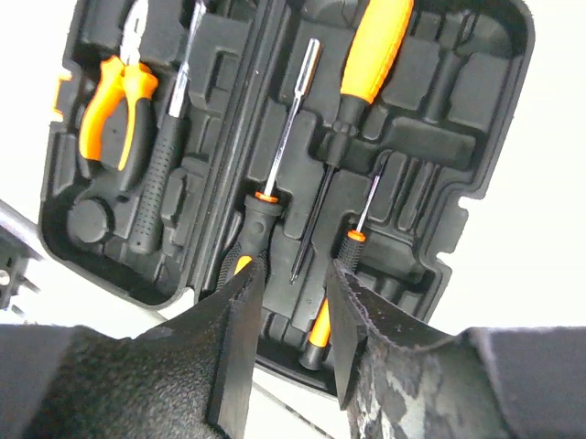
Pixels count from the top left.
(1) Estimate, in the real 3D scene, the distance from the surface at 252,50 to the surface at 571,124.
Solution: 19.1 cm
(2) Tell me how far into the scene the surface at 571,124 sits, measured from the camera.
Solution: 20.2 cm
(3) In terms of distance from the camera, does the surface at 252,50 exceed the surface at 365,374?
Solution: yes
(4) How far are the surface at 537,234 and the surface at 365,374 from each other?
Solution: 19.4 cm
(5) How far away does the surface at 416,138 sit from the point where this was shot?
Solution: 21.7 cm
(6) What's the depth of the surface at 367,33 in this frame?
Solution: 19.9 cm
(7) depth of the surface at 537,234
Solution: 21.1 cm
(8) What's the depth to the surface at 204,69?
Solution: 23.3 cm
